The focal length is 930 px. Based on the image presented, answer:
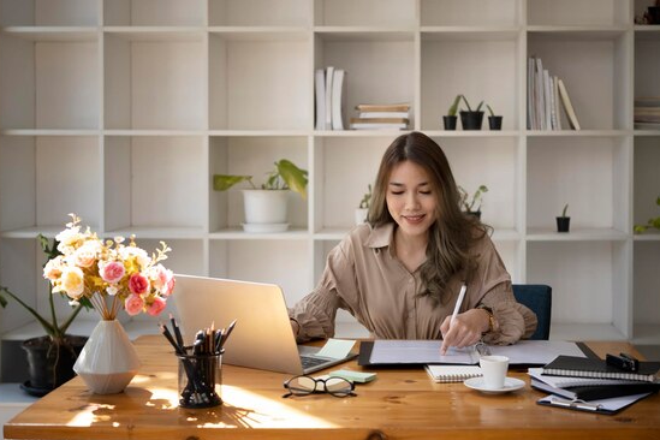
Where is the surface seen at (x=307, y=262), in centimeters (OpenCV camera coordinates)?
(-11, 20, 441)

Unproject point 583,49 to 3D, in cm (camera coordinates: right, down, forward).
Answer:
(116, -78, 427)

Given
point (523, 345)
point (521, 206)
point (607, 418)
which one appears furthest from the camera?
point (521, 206)

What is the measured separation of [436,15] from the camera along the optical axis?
14.1 ft

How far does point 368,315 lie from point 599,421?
1144 mm

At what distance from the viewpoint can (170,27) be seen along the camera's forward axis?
400cm

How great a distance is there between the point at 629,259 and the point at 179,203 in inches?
81.0

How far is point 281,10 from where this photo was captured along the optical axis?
435cm

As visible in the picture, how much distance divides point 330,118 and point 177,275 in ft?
6.04

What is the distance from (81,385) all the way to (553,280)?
2696 mm

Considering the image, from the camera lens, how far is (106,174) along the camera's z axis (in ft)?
13.3

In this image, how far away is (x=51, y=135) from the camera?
4088mm

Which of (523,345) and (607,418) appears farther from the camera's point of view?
(523,345)

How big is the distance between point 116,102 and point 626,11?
7.42ft

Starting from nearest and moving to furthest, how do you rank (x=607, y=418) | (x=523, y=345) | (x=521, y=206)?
(x=607, y=418), (x=523, y=345), (x=521, y=206)

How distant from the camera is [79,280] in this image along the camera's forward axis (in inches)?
81.9

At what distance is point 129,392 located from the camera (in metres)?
2.14

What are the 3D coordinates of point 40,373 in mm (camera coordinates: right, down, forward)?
(-1189, 629, 3816)

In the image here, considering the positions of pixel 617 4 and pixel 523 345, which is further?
pixel 617 4

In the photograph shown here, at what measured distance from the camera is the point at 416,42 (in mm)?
3950

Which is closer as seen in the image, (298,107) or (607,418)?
(607,418)

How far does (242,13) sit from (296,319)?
214 cm

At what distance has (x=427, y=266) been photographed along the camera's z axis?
9.27 ft
